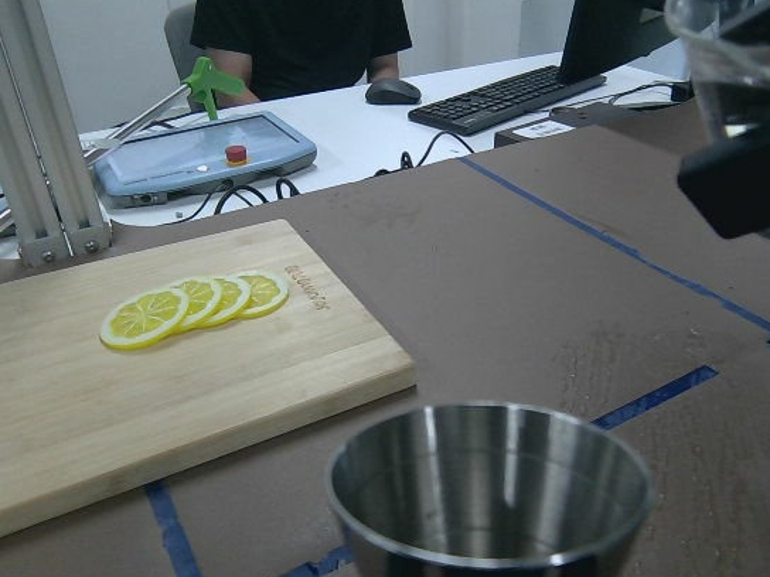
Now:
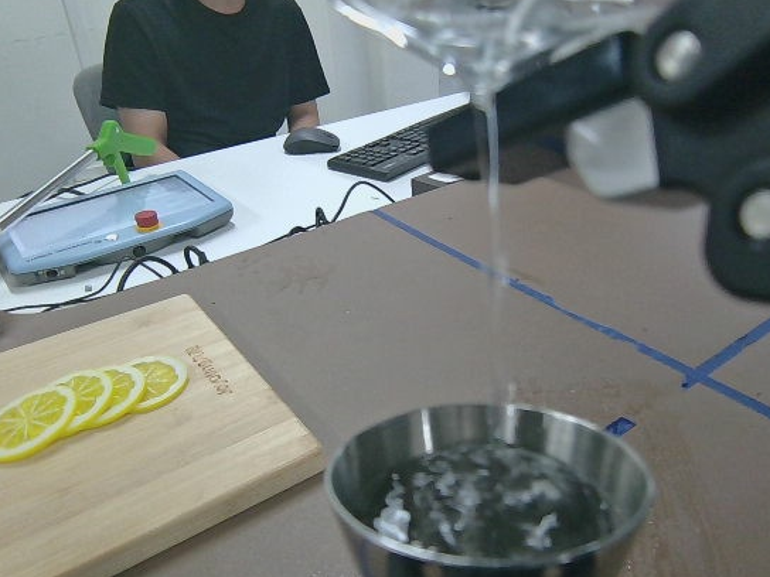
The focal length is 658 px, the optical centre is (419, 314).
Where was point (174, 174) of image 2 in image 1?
[261, 114]
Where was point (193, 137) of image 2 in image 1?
[275, 82]
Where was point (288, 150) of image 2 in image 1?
[369, 99]
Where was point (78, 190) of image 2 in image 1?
[169, 123]
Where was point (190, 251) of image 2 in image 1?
[282, 183]
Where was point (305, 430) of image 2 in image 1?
[398, 347]
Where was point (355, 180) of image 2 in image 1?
[438, 131]
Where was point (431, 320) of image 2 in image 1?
[516, 262]
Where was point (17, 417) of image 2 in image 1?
[135, 312]
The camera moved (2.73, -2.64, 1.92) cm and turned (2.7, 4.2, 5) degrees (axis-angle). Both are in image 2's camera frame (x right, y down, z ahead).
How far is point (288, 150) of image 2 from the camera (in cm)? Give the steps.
Same point in image 1: (369, 99)
Lens distortion: small
With the camera's turn undone = (369, 99) rotated by (-2.7, -4.2, -5) degrees = (304, 138)
Parallax in x = 304 - 288 = 16 px
Pixels from centre = 304 - 419 = -115 px
Depth = (focal length * move right - pixels from centre * move ahead) / parallax = (658 * 2.73 - (-115) * 1.92) / 16 = (1796.34 - (-220.8)) / 16 = 2017.14 / 16 = 126.1 cm
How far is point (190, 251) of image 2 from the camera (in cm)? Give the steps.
Same point in image 1: (282, 183)
Lens distortion: small
With the camera's turn undone = (282, 183) rotated by (-2.7, -4.2, -5) degrees = (222, 227)
Parallax in x = 222 - 190 = 32 px
Pixels from centre = 222 - 419 = -197 px
Depth = (focal length * move right - pixels from centre * move ahead) / parallax = (658 * 2.73 - (-197) * 1.92) / 32 = (1796.34 - (-378.24)) / 32 = 2174.58 / 32 = 68.0 cm
